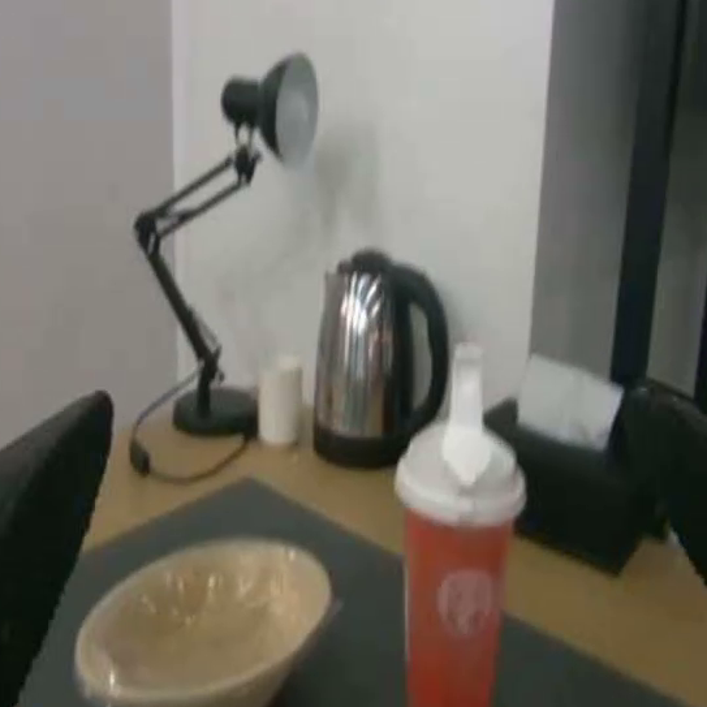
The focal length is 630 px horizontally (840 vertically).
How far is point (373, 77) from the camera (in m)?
1.024
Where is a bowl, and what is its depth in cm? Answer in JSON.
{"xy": [205, 637], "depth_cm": 55.7}
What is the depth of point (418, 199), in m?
0.991
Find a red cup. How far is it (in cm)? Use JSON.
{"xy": [460, 600], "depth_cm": 42.3}
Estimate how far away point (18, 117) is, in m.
1.278
